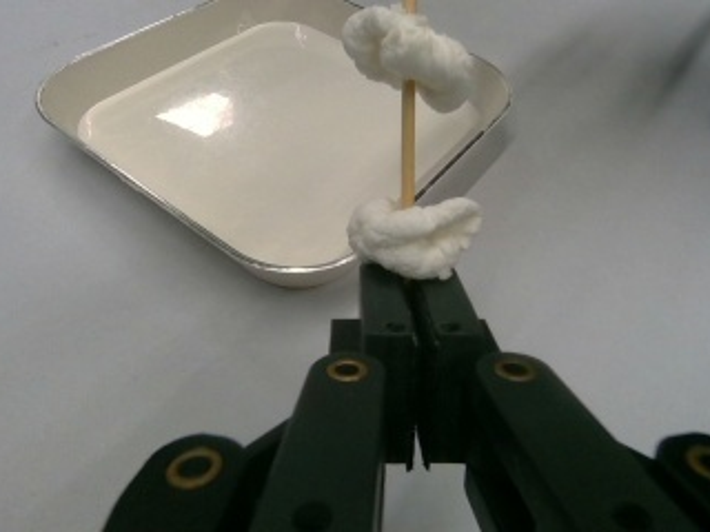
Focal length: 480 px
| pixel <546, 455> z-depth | 5.4 centimeters |
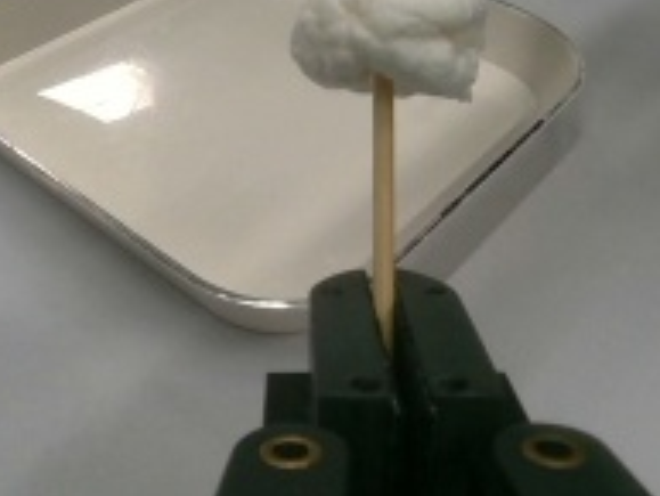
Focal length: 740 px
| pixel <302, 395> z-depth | 8.6 centimeters |
